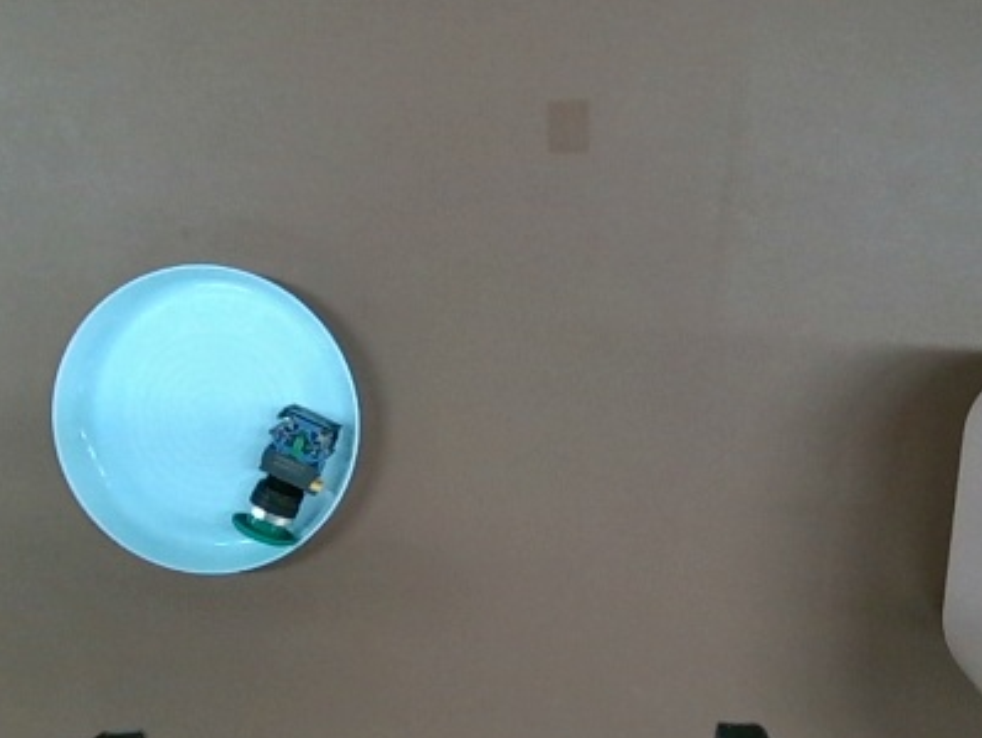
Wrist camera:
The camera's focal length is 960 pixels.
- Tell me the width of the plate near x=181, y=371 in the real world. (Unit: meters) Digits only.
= 0.184
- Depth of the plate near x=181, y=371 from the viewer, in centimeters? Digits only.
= 57.8
